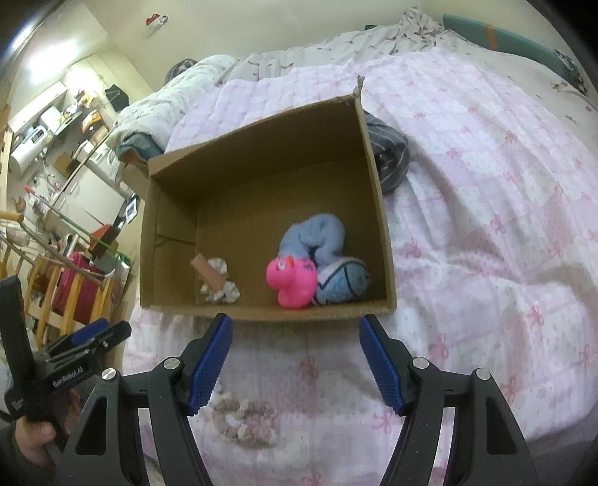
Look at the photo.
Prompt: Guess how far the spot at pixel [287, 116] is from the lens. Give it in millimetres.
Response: 186 millimetres

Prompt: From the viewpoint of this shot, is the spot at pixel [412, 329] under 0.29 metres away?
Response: yes

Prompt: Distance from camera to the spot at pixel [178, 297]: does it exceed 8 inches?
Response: yes

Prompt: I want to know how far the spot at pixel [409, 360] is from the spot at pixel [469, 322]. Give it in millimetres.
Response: 140 millimetres

